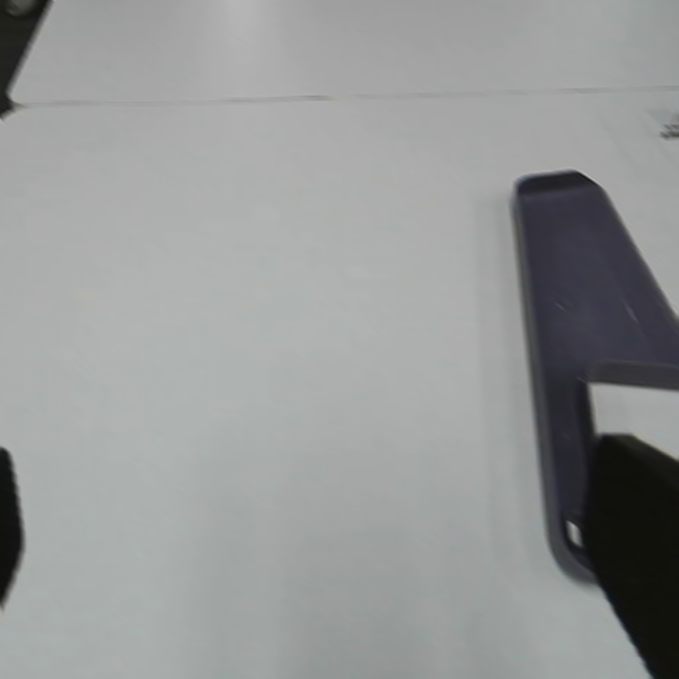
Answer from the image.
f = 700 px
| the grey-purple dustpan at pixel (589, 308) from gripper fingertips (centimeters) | 42.8 |
